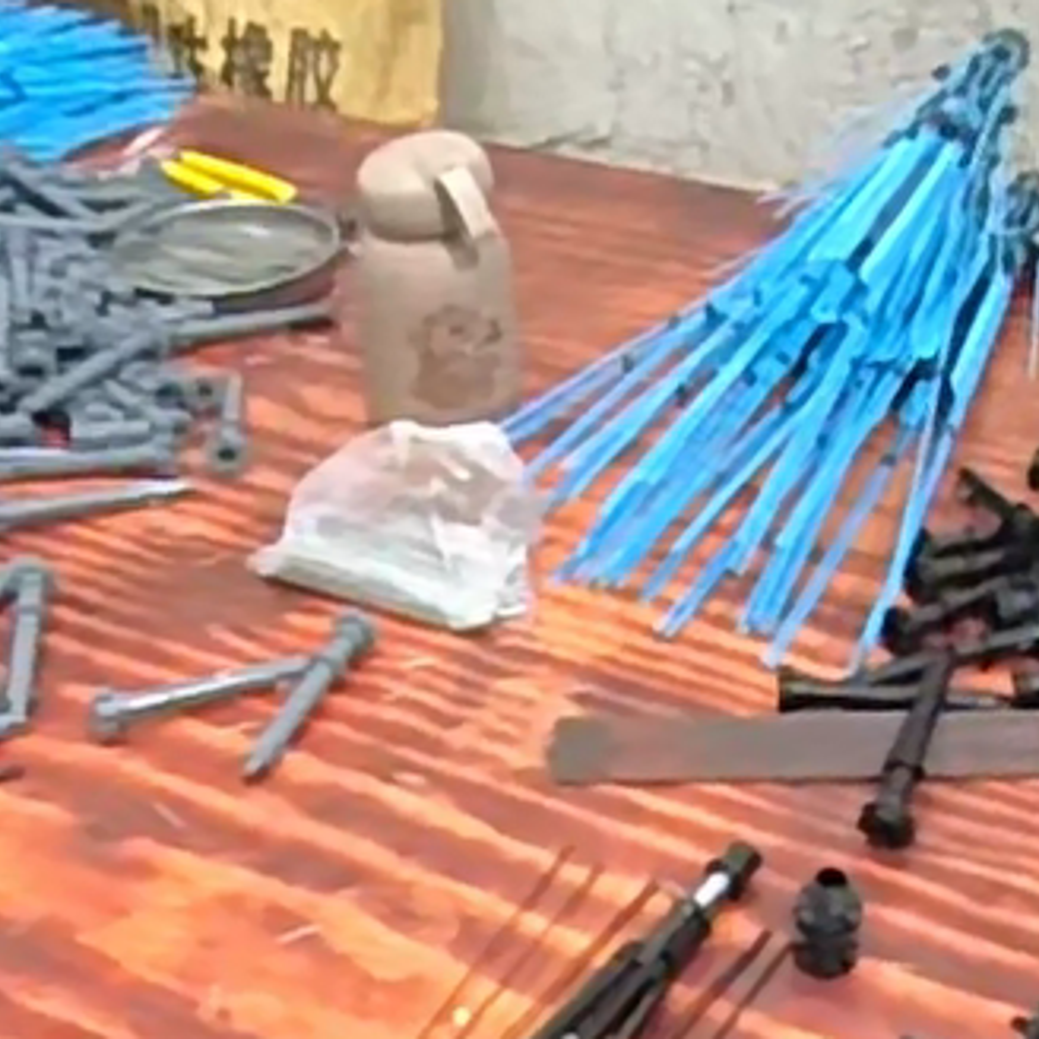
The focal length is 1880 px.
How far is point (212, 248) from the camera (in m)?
1.111
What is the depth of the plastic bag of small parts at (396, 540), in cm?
84.5
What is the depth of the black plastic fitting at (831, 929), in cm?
65.3
